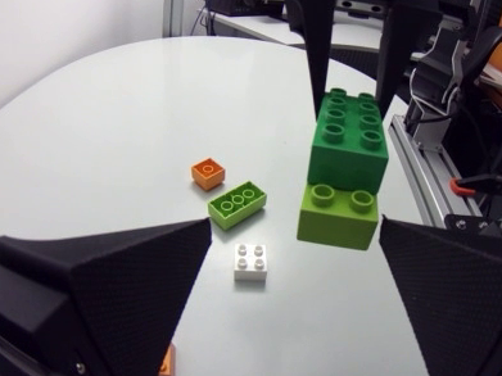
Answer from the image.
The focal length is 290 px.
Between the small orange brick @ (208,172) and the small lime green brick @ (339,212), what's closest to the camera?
the small lime green brick

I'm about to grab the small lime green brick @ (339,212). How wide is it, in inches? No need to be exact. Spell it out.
one inch

